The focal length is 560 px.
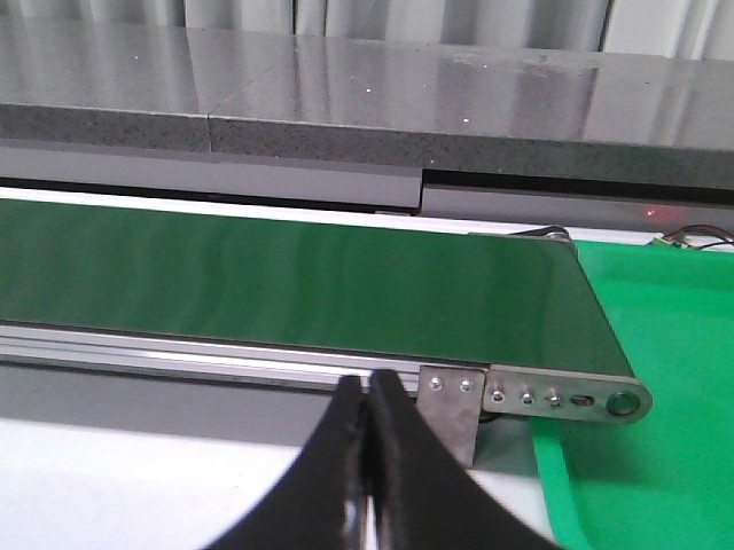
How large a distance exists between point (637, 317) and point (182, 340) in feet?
1.144

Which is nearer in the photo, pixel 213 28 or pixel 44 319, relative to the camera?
pixel 44 319

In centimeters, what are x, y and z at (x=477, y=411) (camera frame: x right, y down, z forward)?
(6.0, 7.9, 29.7)

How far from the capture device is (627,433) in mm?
342

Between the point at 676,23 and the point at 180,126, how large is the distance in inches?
37.09

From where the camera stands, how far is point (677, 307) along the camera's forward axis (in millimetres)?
468

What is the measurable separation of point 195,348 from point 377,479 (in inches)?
8.94

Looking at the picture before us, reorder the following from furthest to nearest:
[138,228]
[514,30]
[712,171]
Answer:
1. [514,30]
2. [712,171]
3. [138,228]

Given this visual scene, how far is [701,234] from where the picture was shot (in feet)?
1.917

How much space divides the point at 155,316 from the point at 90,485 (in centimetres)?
9.2

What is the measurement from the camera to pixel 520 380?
0.934 feet

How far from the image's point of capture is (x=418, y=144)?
56.6cm

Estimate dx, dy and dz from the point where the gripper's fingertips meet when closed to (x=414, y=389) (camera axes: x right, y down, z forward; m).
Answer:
(0.024, 0.036, 0.183)

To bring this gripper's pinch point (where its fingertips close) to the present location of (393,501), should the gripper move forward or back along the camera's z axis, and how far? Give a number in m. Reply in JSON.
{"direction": "back", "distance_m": 0.045}

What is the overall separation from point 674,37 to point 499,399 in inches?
41.00

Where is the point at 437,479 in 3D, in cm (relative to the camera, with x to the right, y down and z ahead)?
(1.0, 2.9, 7.5)

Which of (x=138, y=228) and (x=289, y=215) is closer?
(x=138, y=228)

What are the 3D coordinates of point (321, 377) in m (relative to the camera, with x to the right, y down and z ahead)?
(-0.022, 0.062, 0.300)

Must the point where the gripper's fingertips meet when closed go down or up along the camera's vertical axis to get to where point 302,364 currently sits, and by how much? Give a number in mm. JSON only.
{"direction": "down", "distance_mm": 22}

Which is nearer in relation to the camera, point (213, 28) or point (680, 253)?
point (680, 253)

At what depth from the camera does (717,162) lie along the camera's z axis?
0.546 m

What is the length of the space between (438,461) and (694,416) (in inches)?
13.63

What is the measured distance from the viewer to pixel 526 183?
0.600m

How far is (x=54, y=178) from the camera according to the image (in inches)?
24.73

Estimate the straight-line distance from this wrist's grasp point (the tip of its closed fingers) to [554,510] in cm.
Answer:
18.6

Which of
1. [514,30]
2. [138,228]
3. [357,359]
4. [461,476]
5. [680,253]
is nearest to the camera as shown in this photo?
[461,476]

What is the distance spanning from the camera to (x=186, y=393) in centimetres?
36.1
